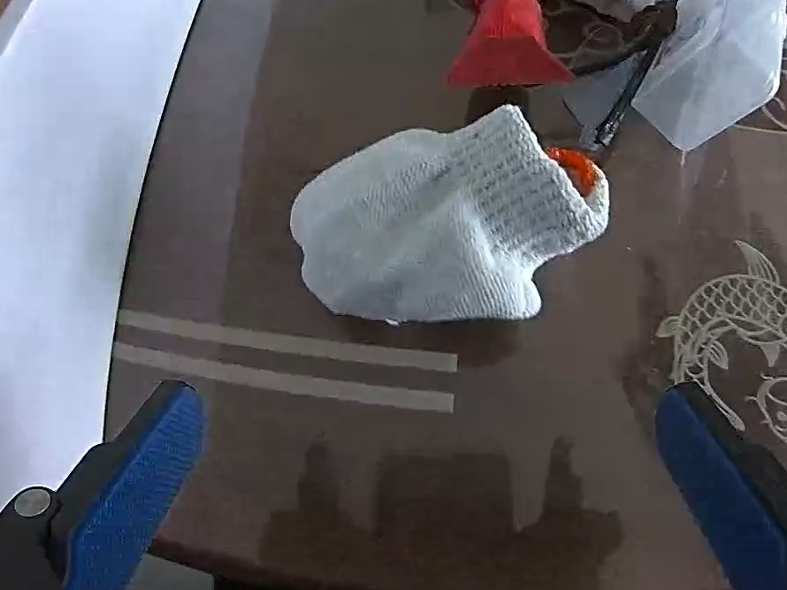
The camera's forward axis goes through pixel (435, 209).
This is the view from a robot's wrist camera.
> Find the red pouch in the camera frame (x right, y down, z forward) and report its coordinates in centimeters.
2.9, -6.7, 18.2
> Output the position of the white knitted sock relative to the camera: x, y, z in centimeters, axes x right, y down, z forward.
0.4, 0.1, 14.9
